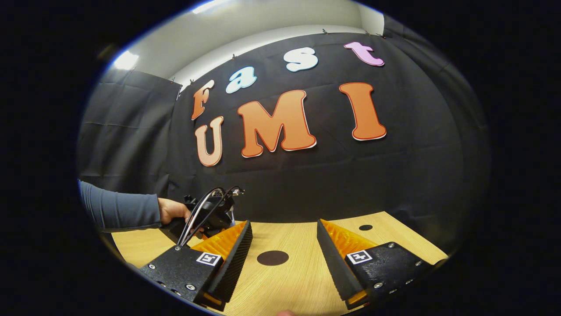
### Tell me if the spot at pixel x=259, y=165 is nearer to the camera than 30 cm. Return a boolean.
False

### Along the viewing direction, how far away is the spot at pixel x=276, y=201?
I'd say 59.1 cm.

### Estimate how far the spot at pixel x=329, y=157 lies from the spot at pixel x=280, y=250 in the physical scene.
About 40.3 cm, straight-line.

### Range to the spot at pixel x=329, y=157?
Approximately 50.4 cm.

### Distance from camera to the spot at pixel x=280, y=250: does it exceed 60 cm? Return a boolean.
False

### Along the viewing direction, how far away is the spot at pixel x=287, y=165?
Close to 55.9 cm.

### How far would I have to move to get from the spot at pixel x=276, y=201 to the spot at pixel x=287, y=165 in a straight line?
It's about 18.8 cm.

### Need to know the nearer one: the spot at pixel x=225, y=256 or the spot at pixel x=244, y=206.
The spot at pixel x=225, y=256 is nearer.

